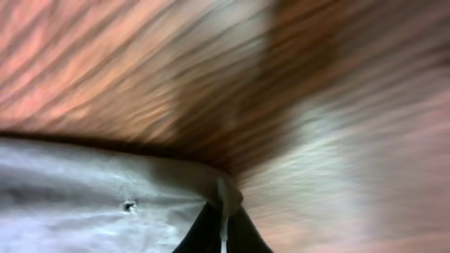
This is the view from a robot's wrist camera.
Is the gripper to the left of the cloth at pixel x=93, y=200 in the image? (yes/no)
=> No
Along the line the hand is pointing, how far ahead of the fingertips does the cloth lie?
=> ~1.1 cm
